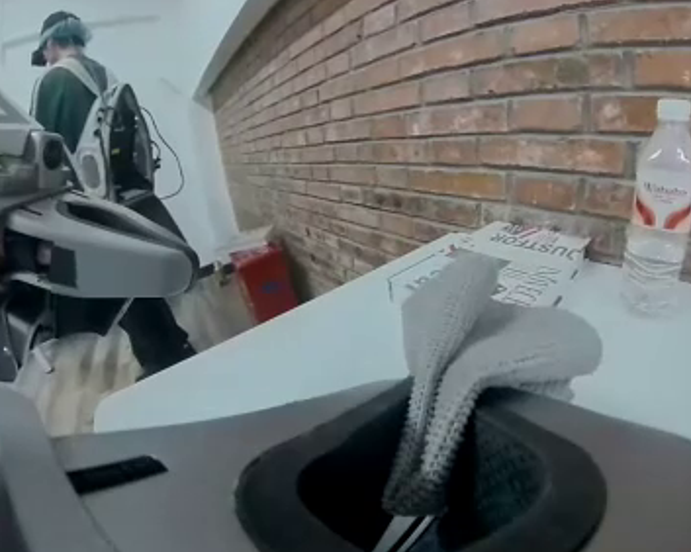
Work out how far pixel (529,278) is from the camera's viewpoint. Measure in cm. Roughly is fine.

28

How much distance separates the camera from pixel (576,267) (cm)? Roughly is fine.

31

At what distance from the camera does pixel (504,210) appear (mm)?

437

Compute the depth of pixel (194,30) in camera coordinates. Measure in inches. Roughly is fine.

56

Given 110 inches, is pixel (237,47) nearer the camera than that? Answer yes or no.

Yes.

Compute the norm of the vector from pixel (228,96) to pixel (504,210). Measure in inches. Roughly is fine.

74

